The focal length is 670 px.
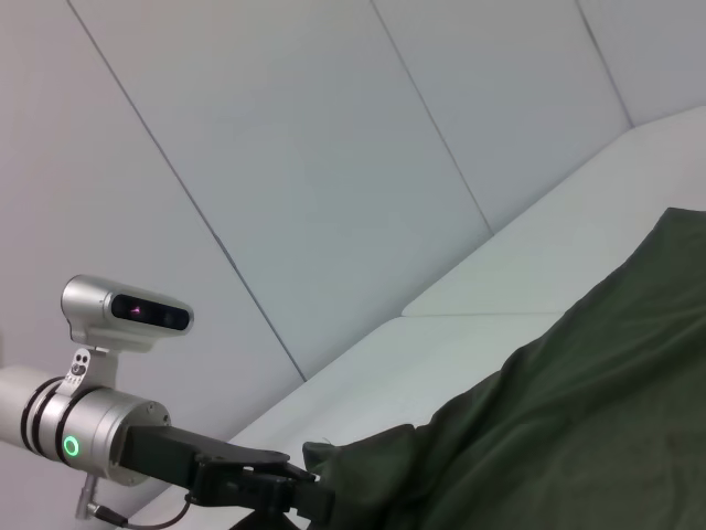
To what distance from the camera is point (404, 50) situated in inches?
39.68

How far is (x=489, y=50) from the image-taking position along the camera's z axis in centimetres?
107.3

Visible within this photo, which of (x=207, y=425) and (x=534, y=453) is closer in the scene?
(x=534, y=453)

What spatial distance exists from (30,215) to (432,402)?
0.508 metres

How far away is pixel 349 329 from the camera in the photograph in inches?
37.65

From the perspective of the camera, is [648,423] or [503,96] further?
[503,96]

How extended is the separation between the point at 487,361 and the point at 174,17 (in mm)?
591

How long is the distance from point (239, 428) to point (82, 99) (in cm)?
45.6

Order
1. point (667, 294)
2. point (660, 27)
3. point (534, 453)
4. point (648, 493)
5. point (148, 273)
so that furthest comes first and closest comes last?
point (660, 27)
point (148, 273)
point (667, 294)
point (534, 453)
point (648, 493)

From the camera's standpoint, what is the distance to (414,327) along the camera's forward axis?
2.861ft

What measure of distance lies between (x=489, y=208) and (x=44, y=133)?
0.643 metres

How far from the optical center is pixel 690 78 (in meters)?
1.073

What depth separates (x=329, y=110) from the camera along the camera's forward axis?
3.125 feet

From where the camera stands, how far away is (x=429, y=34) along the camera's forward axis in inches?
40.45

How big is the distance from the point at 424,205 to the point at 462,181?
0.266 ft

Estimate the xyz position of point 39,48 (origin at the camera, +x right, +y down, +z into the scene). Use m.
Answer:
(-0.376, -0.261, 0.795)

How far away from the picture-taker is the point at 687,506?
13.91 inches

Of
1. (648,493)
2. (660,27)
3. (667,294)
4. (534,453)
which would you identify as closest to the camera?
(648,493)

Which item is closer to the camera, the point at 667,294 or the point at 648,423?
the point at 648,423

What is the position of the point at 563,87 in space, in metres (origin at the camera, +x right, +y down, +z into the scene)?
(0.345, -0.307, 1.135)

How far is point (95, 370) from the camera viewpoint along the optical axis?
1.599ft

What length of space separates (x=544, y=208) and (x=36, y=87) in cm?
72.9

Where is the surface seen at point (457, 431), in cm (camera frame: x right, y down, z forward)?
(7.7, 12.6, 52.5)
